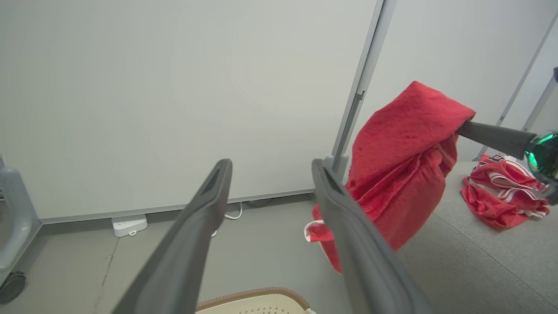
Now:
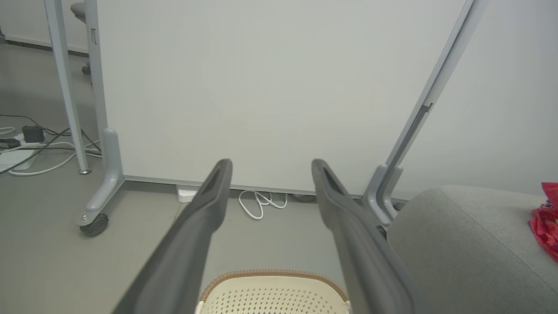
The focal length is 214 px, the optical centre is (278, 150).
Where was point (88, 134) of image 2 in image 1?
out of view
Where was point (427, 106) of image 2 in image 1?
[360, 94]
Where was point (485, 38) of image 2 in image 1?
[402, 24]
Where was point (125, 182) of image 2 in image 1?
[43, 228]
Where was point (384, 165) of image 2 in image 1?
[331, 156]
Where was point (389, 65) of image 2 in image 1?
[318, 58]
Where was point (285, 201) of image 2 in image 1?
[240, 210]
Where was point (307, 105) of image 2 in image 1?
[242, 108]
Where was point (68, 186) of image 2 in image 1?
out of view
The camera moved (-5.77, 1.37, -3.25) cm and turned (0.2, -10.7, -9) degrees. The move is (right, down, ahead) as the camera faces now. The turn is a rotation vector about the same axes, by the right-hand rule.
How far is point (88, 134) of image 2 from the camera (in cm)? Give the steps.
Same point in image 1: out of view, so can't triangulate
Estimated depth ~ 100.5 cm
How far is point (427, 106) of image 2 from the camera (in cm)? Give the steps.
Same point in image 1: (360, 94)
Lens distortion: small
Without the rotation = (360, 94) rotated by (-0.2, 10.7, 9) degrees = (419, 107)
Disparity in x = 419 - 427 = -8 px, too small to triangulate
Estimated depth ~ 75.0 cm
